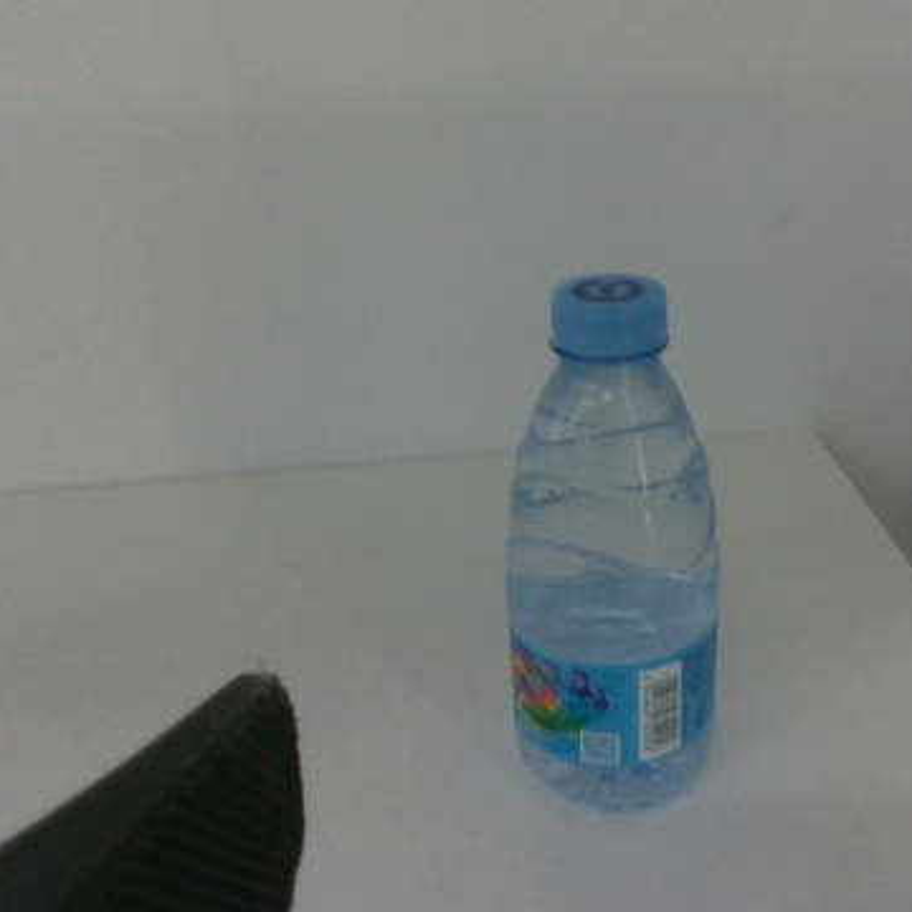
Q1. Range to the bottle?
A1. 31.6cm.

